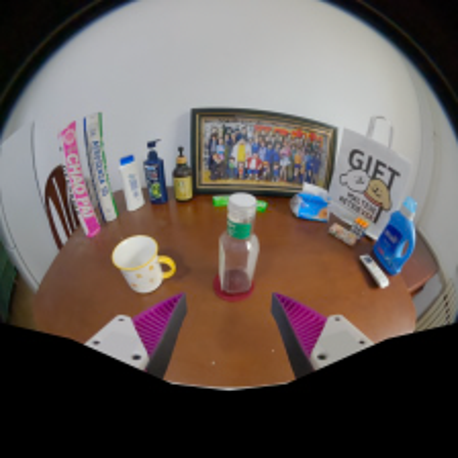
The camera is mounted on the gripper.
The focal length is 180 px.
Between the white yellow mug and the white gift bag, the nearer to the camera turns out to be the white yellow mug.
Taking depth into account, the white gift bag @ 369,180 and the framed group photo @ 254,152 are 450 mm apart.
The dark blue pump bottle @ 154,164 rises 177 mm from the work surface.
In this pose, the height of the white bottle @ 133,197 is 192 mm.
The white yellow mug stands 91 mm high.
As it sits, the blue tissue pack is 82 mm tall.
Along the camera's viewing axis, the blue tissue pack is 581 mm out.
